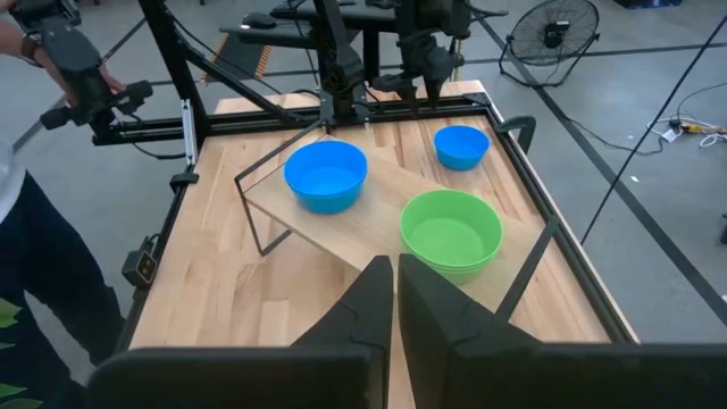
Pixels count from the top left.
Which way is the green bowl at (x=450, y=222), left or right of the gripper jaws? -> Right, that's it.
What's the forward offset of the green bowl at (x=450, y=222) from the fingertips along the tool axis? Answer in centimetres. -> I'd say 35.0 centimetres.
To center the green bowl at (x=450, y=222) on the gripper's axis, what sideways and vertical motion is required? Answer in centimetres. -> The gripper should go 10.6 centimetres to the right and 13.3 centimetres down.
